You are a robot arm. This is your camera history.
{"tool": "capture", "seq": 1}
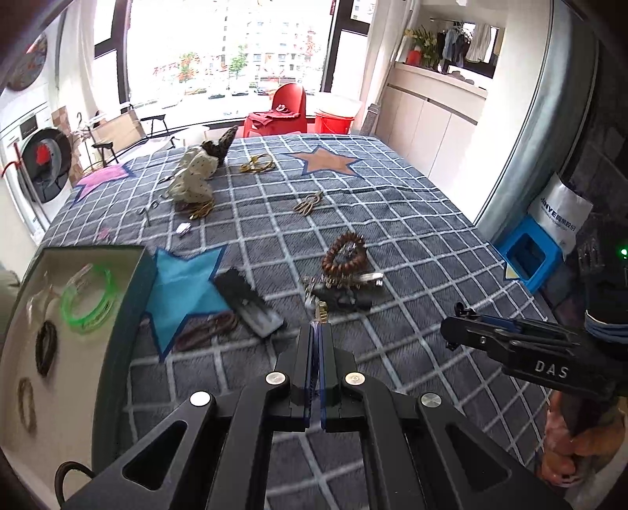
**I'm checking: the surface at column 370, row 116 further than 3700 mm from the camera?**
no

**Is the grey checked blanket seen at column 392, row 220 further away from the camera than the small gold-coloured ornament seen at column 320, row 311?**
yes

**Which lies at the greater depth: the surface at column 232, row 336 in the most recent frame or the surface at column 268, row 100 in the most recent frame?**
Probably the surface at column 268, row 100 in the most recent frame.

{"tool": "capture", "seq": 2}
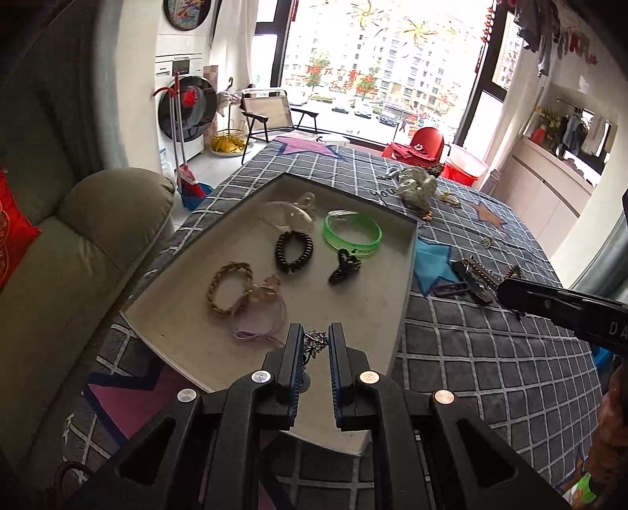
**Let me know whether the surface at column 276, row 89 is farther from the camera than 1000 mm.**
yes

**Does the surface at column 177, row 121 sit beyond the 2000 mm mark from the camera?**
no

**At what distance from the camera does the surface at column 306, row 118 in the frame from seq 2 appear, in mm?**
About 1626 mm.

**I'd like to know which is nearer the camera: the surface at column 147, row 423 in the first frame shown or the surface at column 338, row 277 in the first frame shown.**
The surface at column 147, row 423 in the first frame shown is closest.

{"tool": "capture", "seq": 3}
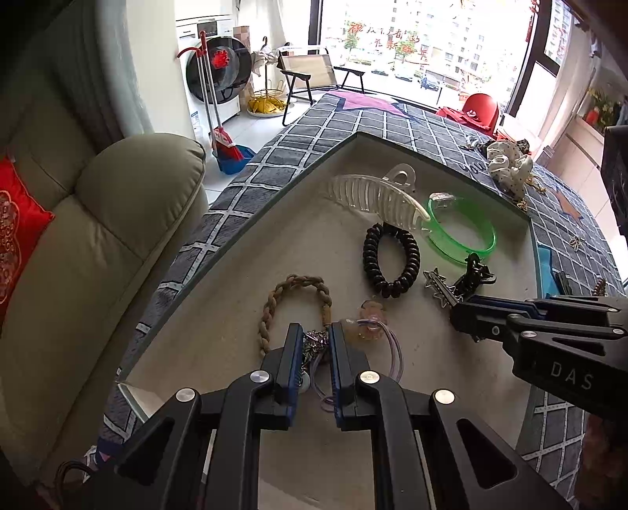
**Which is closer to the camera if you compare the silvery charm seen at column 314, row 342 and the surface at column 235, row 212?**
The silvery charm seen at column 314, row 342 is nearer.

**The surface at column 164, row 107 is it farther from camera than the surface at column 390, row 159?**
yes

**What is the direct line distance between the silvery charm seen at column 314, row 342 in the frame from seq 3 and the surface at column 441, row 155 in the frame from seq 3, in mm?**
~309 mm

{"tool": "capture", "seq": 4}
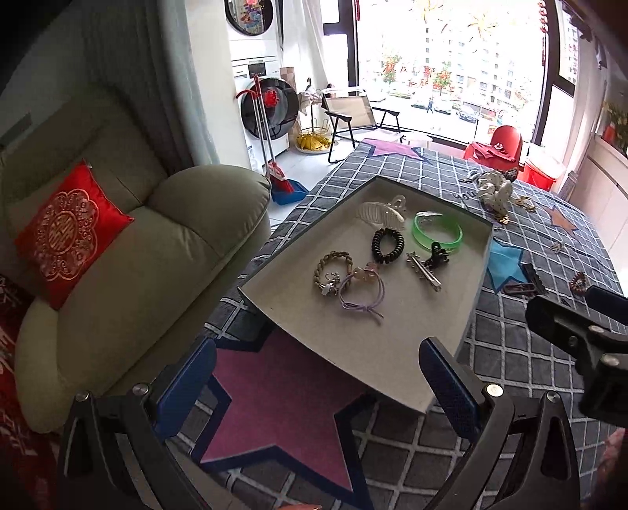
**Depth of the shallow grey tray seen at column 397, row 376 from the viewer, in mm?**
It's about 196 mm away.

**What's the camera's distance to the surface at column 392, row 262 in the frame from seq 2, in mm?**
About 287 mm from the camera.

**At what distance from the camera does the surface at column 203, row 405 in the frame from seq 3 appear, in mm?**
Depth: 66 mm.

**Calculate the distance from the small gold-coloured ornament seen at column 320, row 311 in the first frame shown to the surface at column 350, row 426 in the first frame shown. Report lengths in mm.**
approx 94 mm

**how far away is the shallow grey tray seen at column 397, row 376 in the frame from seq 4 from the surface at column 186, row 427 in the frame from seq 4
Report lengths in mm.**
About 204 mm apart.

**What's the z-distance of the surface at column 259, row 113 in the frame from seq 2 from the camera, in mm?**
The surface at column 259, row 113 in the frame from seq 2 sits about 1403 mm away.

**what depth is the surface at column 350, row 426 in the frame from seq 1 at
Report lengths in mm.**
It's roughly 64 mm from the lens.

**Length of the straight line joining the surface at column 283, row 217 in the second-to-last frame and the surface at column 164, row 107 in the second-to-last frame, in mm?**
My estimate is 943 mm.

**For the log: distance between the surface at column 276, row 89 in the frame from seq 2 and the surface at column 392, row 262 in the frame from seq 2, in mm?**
Best guess: 1807 mm.

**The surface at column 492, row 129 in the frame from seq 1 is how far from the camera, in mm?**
That's 818 mm.

